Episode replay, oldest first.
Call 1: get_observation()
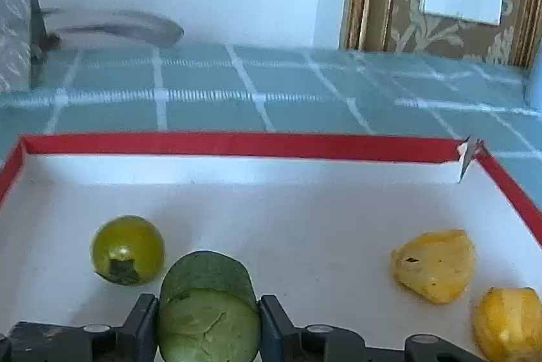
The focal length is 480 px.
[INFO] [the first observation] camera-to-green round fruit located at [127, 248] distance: 214 mm.
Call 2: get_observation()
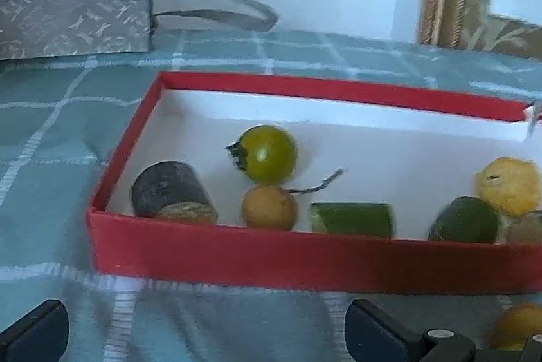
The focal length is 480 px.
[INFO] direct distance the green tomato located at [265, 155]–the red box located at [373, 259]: 91 mm.
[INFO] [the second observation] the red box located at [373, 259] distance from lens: 192 mm.
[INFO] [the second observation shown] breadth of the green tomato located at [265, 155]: 35 mm.
